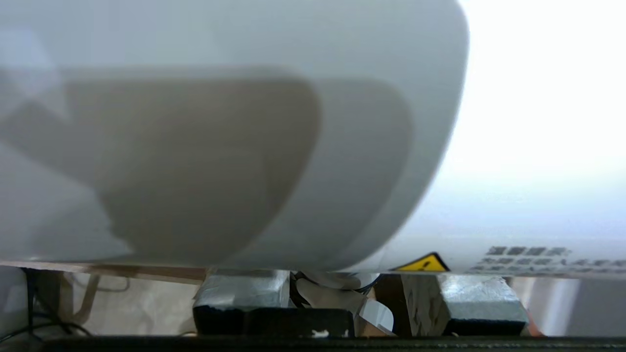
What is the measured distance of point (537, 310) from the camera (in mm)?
362

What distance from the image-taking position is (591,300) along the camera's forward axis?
0.377m

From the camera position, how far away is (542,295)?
0.364m
